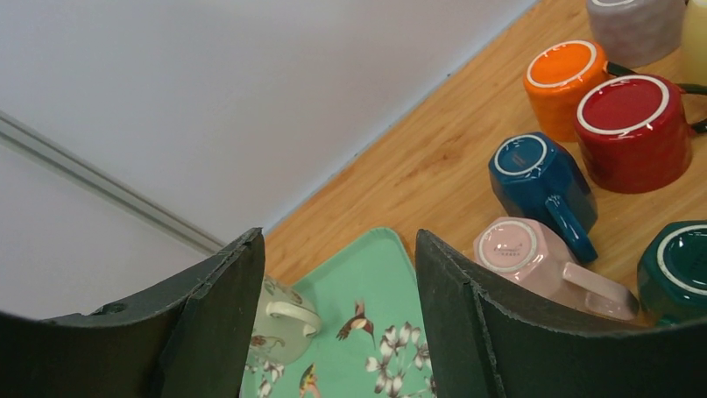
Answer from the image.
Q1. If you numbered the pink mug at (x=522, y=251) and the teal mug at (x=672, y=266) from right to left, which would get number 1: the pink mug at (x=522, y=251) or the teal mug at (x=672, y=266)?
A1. the teal mug

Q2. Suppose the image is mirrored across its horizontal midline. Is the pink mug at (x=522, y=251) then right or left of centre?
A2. right

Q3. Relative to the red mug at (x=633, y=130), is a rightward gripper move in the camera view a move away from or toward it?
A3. toward

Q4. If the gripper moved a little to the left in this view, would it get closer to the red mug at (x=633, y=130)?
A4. no

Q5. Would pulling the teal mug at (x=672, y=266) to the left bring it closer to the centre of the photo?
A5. yes

